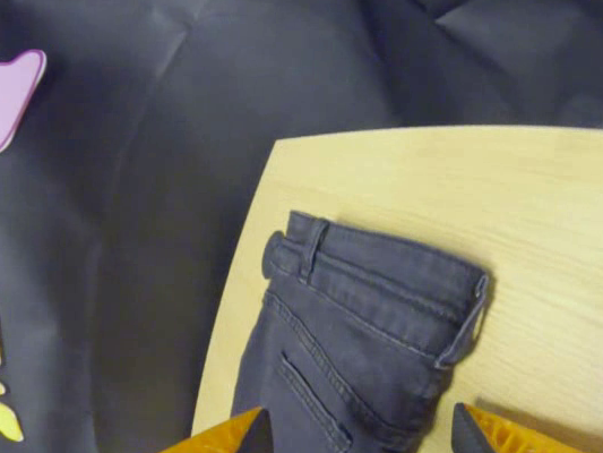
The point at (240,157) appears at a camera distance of 586 mm.
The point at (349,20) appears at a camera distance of 551 mm.
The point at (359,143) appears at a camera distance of 330 mm.
